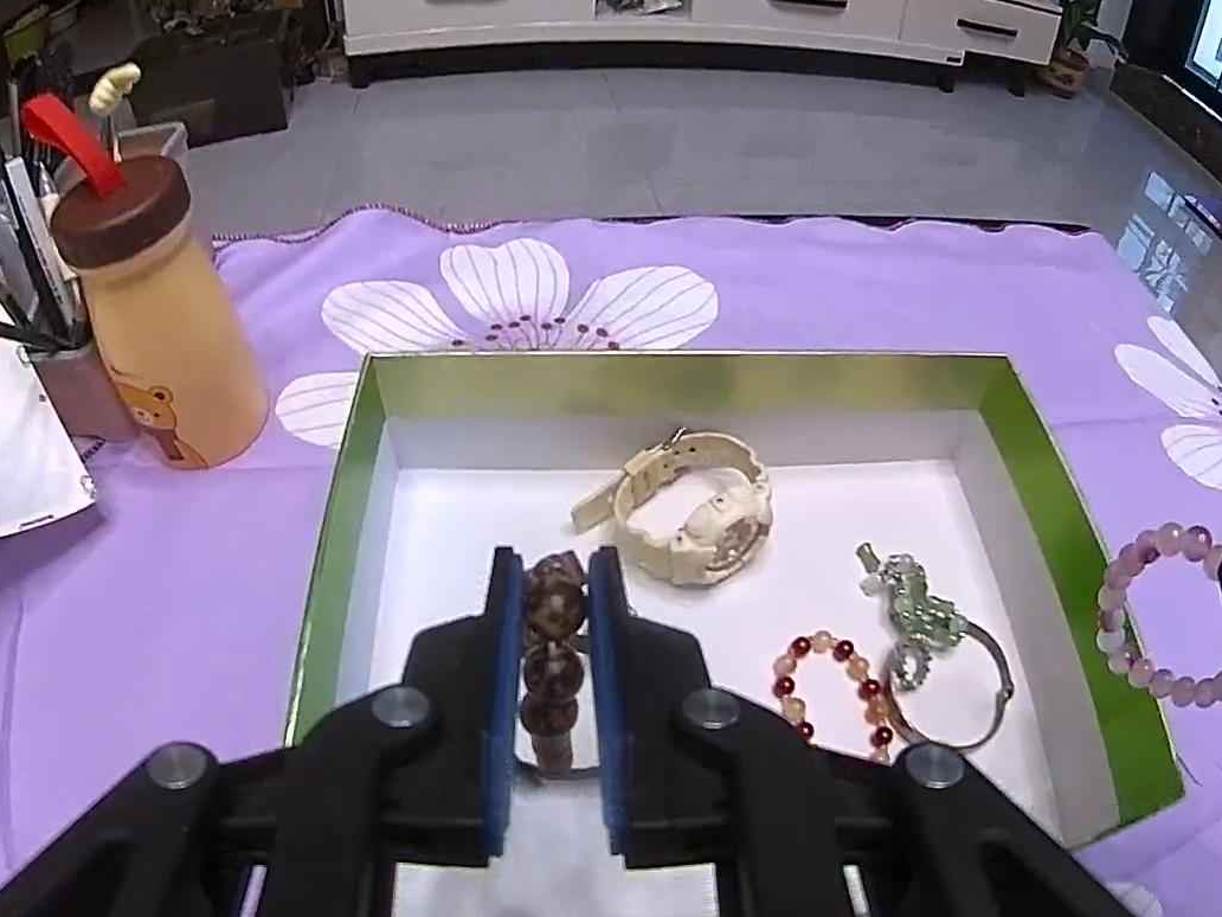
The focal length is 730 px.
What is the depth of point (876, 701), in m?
0.240
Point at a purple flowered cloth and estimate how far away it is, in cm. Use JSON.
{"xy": [126, 627], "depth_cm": 26.2}
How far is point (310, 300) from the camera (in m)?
0.414
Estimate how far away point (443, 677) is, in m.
0.088
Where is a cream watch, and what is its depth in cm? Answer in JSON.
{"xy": [725, 531], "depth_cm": 25.9}
